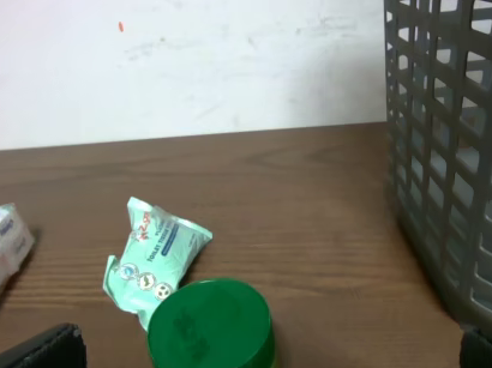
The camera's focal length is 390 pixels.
Pulled directly away from the camera, would the mint-green sachet @ (167, 240) lead the way ahead of the green-lidded jar @ (210, 330)? Answer: yes
If the lens is focused on the green-lidded jar @ (210, 330), should I tell the photographer to turn the focus nearer or farther to sharpen the mint-green sachet @ (167, 240)? Answer: farther
